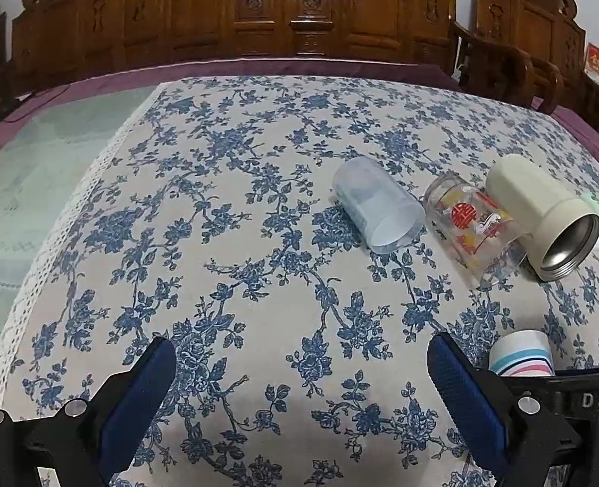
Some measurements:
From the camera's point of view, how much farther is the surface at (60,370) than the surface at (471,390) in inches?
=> About 4.6 inches.
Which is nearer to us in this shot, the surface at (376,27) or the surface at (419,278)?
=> The surface at (419,278).
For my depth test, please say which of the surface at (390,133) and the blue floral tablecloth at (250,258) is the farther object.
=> The surface at (390,133).
